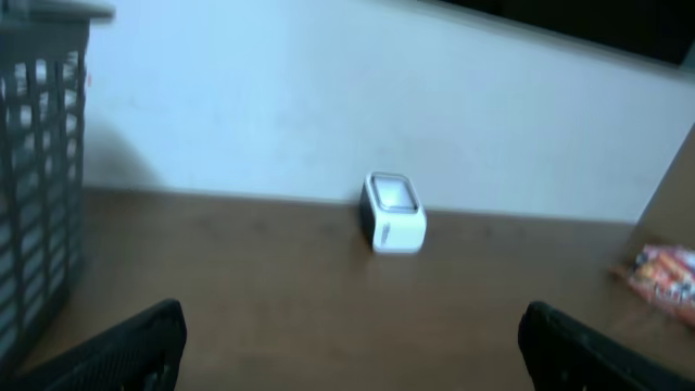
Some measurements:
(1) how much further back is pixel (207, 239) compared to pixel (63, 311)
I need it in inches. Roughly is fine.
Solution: 6
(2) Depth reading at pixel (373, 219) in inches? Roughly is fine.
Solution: 22
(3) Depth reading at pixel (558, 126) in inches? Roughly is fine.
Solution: 29
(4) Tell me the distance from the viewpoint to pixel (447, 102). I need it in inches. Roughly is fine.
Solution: 25
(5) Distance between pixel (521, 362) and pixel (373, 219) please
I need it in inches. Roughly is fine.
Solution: 11
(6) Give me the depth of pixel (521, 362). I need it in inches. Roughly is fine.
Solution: 16
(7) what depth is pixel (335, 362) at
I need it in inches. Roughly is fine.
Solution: 14
